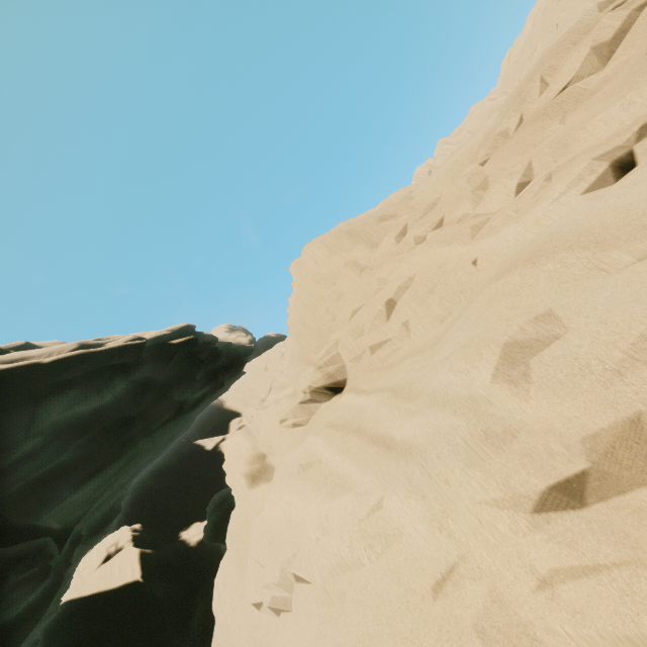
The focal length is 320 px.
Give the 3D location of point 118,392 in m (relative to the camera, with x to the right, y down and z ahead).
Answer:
(-8.66, 2.93, 13.69)

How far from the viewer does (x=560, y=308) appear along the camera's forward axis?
204 cm

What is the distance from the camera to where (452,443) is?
214 centimetres

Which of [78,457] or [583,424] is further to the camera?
[78,457]

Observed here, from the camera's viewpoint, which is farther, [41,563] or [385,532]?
[41,563]

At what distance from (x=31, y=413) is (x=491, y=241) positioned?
15.6 metres

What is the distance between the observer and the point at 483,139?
4.83 metres

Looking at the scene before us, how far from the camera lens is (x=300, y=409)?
5113 millimetres

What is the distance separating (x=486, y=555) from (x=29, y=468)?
17.3 meters

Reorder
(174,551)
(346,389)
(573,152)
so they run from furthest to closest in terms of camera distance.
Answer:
1. (174,551)
2. (346,389)
3. (573,152)

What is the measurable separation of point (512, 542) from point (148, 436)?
1690 centimetres

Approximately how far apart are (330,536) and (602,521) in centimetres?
198

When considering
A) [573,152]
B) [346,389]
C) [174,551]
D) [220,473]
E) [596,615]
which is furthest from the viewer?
[220,473]

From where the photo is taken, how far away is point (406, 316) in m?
4.17

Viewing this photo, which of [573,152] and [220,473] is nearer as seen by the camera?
[573,152]

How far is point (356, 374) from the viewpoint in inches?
177

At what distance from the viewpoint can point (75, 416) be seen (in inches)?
512

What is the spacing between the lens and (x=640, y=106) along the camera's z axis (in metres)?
2.75

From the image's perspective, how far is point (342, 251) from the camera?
6.32 metres

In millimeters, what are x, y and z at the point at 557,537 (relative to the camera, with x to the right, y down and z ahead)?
(1275, 1165, 1763)

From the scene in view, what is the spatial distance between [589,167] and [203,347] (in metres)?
16.3

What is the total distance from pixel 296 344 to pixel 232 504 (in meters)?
23.0

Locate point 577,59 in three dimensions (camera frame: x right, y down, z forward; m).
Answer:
(2.79, -2.90, 3.54)
